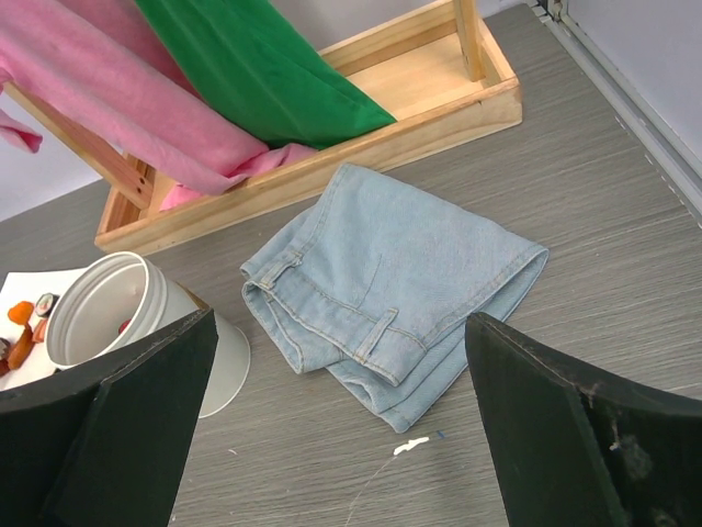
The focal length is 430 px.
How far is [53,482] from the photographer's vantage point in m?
0.07

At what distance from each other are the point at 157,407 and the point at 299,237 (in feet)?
1.24

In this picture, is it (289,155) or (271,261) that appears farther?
(289,155)

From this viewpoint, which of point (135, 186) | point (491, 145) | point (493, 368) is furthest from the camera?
point (135, 186)

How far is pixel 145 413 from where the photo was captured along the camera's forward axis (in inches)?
3.87

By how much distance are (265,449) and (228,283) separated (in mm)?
206

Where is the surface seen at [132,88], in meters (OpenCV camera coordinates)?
(-0.209, -0.176, 0.418)

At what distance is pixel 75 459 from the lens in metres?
0.07

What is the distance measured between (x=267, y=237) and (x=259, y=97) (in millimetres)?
167

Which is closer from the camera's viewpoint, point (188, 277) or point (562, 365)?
point (562, 365)

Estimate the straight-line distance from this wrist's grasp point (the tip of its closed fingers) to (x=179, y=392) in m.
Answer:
0.06

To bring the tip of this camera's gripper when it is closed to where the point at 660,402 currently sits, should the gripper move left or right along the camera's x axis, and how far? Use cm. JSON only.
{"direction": "right", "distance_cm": 5.4}

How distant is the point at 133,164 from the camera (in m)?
0.67

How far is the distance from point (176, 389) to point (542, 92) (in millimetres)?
530

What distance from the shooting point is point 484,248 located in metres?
0.39

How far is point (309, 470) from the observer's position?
36.9cm

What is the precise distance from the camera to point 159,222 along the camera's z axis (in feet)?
1.82

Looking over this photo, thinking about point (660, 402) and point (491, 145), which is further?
point (491, 145)

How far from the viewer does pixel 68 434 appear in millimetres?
72

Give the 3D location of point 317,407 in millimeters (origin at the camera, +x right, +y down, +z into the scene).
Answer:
(-25, 128, 396)

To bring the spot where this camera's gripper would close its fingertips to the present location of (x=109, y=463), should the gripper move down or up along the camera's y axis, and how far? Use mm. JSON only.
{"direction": "down", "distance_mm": 20}

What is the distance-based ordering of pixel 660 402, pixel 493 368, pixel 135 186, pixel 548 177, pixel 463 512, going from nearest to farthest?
pixel 660 402
pixel 493 368
pixel 463 512
pixel 548 177
pixel 135 186

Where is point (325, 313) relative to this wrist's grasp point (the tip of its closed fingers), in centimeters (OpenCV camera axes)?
(-1.7, 2.6, 26.7)

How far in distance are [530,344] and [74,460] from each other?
0.10 m

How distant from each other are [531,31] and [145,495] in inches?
26.03

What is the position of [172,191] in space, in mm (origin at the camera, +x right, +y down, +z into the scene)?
(-249, -111, 621)

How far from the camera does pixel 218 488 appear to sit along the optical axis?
1.278 feet
